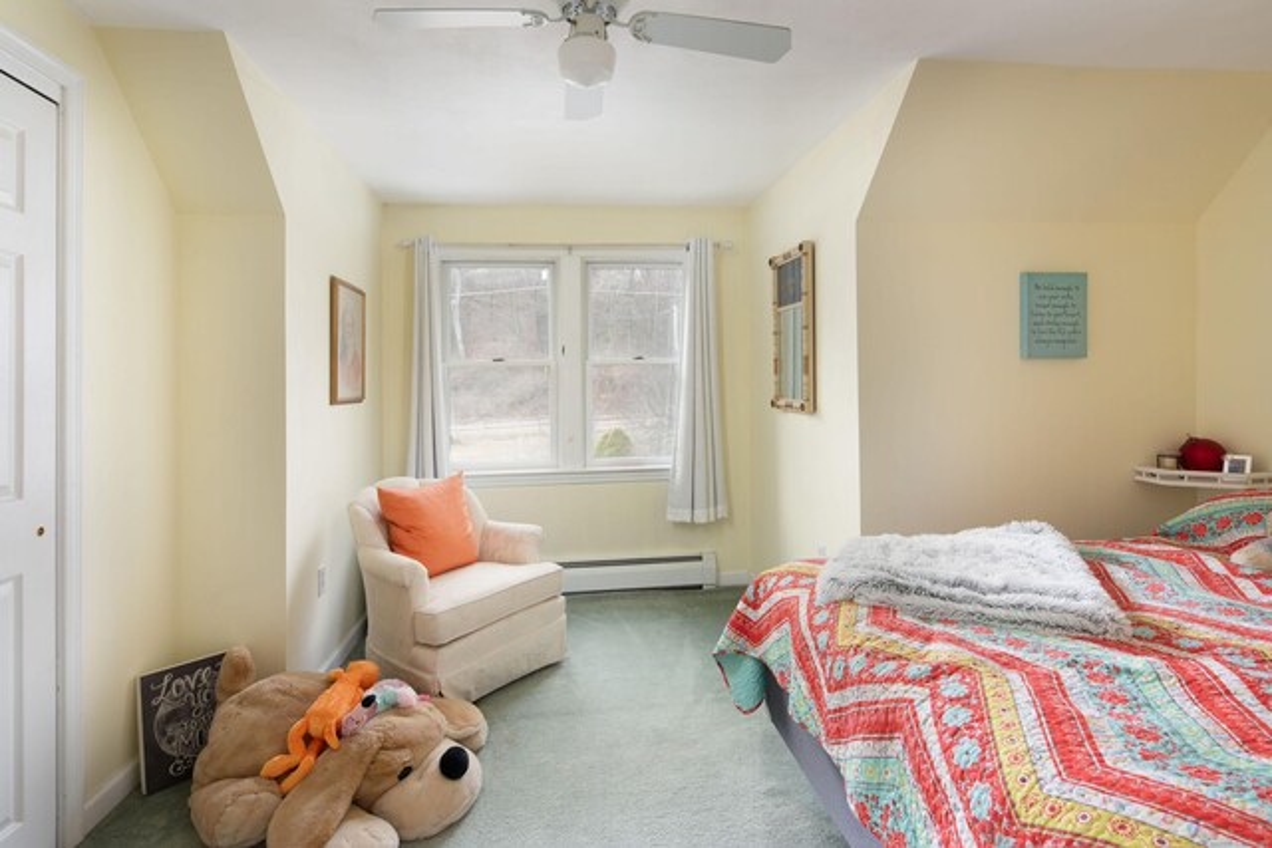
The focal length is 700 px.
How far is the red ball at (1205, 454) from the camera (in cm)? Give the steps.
Endpoints: (1177, 452), (1227, 452)
True size ≈ 20.7 cm
Size in the image = 1227 − 1177 = 50 px
Distance from the camera = focal length × true size / size in the image = 700 × 20.7 / 50 = 289.8 cm
